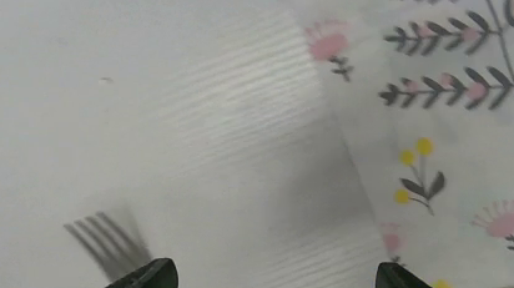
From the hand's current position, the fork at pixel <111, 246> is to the left.
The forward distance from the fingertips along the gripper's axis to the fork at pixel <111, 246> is 7 cm.
